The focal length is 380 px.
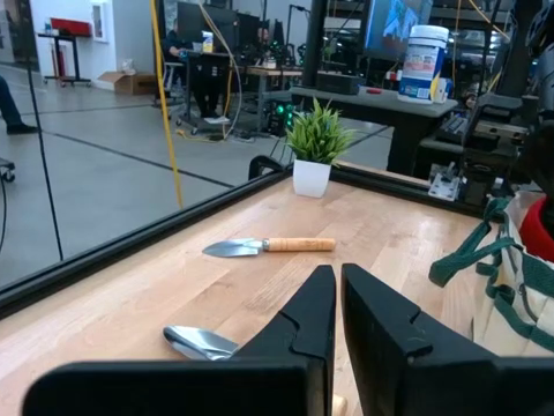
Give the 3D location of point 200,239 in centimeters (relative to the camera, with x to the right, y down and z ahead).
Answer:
(-10.1, 4.2, 50.3)

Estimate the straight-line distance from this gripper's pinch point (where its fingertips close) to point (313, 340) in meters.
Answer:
0.047

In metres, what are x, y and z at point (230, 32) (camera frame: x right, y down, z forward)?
(-0.529, -2.011, 4.344)

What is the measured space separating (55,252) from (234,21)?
331.9 cm

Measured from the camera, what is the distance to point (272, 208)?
2.055ft

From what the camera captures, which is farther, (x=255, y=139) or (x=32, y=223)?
(x=255, y=139)

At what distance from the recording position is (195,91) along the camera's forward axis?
4.734 metres

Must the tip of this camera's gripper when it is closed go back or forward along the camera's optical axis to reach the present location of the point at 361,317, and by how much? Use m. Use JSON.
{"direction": "back", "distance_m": 0.028}

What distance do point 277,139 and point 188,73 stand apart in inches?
53.18

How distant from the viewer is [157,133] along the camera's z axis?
4.496 meters

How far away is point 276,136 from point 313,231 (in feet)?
15.161

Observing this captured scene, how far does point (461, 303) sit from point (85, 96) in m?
6.242

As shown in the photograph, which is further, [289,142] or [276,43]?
[276,43]

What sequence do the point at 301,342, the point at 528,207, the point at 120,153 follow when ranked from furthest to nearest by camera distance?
1. the point at 120,153
2. the point at 528,207
3. the point at 301,342

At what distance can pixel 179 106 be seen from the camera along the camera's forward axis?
5188 millimetres

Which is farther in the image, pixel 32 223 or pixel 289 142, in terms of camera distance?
pixel 32 223

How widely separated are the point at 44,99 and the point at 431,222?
6013mm

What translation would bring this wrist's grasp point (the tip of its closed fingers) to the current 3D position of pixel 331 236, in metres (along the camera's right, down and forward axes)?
(0.065, 0.022, 0.442)

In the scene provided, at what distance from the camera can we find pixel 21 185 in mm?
2759

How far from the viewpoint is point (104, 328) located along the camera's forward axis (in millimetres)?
335

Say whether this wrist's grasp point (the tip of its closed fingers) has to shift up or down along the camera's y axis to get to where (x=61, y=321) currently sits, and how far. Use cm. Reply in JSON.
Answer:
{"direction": "down", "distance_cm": 8.0}

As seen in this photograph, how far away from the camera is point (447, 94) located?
126.3 centimetres

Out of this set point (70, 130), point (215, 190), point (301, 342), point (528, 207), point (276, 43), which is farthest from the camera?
point (276, 43)

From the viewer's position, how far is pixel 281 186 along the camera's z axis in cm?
72.7

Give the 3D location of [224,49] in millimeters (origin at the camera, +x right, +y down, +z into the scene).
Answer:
(-614, -1883, 4487)

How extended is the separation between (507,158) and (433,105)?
521 mm

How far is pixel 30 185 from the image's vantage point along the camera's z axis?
2.778m
